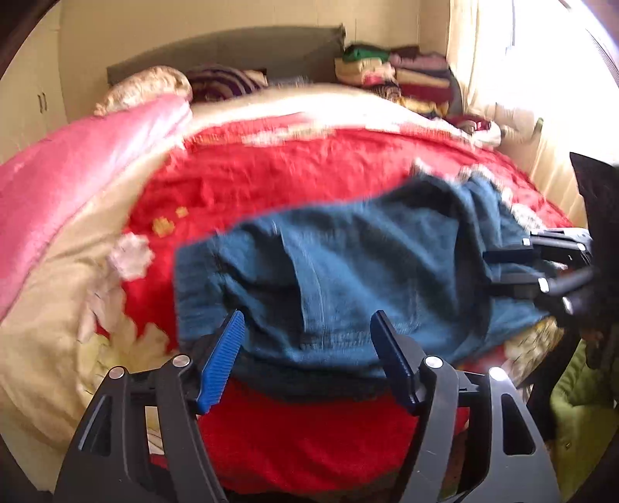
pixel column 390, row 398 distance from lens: 14.4 centimetres
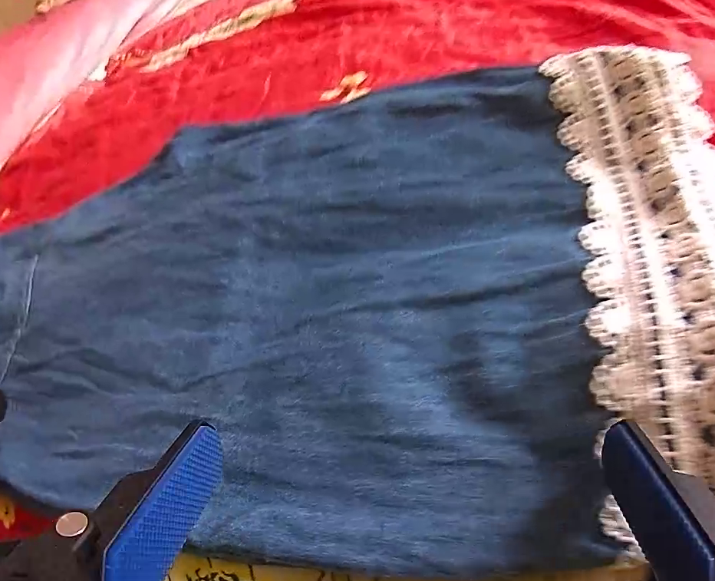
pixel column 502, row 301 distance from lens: 14.6 centimetres
